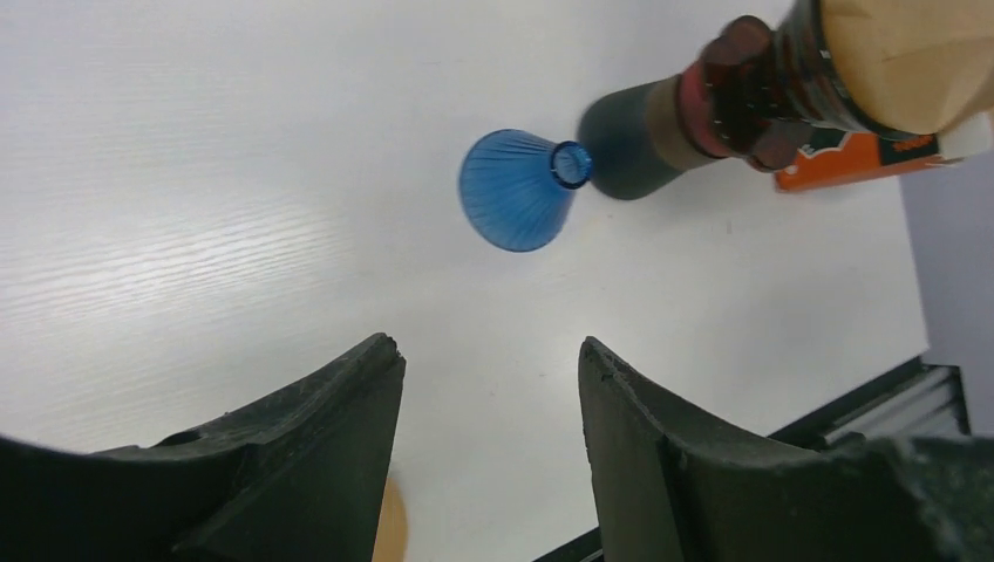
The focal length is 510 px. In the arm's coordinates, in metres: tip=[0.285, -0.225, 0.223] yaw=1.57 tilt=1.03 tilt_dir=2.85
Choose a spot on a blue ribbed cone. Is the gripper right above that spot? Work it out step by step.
Blue ribbed cone: at (523, 175)
Going straight down, the gripper lands at: (365, 333)
Offset right in the picture: about 0.109 m
Offset up in the picture: about 0.117 m
Picture right, in the arm's axes = (cos(yaw), sin(yaw)) = (cos(1.57), sin(1.57)) = (0.001, 1.000)
Picture up, in the arm's axes = (-sin(yaw), cos(yaw)) = (-1.000, 0.001)
Move = offset right * picture right + offset up * picture up = 0.109 * (0.001, 1.000) + 0.117 * (-1.000, 0.001) = (-0.117, 0.109) m
Goal = tip + move = (0.285, -0.225) + (-0.117, 0.109) = (0.168, -0.116) m
Length of the move = sqrt((-0.117)^2 + 0.109^2) = 0.160 m
Lined up (within 0.02 m)? 0.160 >= 0.02, so no
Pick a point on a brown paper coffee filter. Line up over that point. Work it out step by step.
Brown paper coffee filter: at (909, 46)
Going straight down, the gripper lands at: (365, 333)
Offset right in the picture: about 0.197 m
Offset up in the picture: about 0.130 m
Picture right, in the arm's axes = (cos(yaw), sin(yaw)) = (cos(1.57), sin(1.57)) = (0.001, 1.000)
Picture up, in the arm's axes = (-sin(yaw), cos(yaw)) = (-1.000, 0.001)
Move = offset right * picture right + offset up * picture up = 0.197 * (0.001, 1.000) + 0.130 * (-1.000, 0.001) = (-0.130, 0.197) m
Goal = tip + move = (0.285, -0.225) + (-0.130, 0.197) = (0.155, -0.028) m
Length of the move = sqrt((-0.130)^2 + 0.197^2) = 0.236 m
Lined up already (within 0.02 m)? 0.236 >= 0.02, so no
